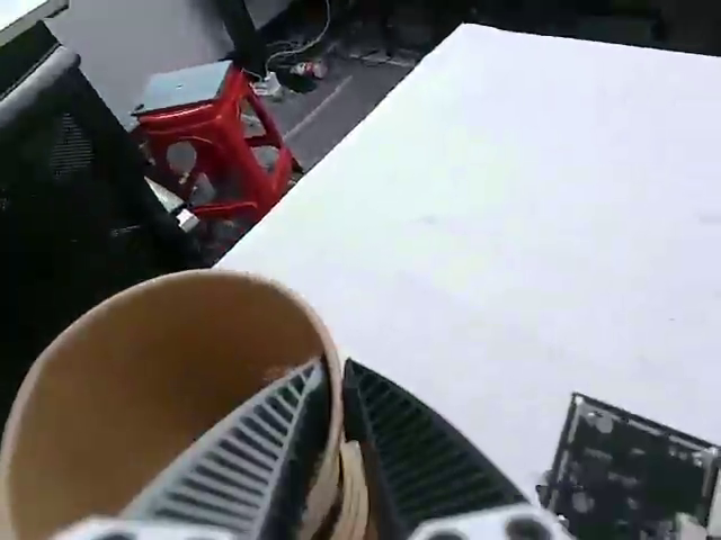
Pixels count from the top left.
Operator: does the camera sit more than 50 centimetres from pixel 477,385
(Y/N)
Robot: N.
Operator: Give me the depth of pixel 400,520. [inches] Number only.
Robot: 3
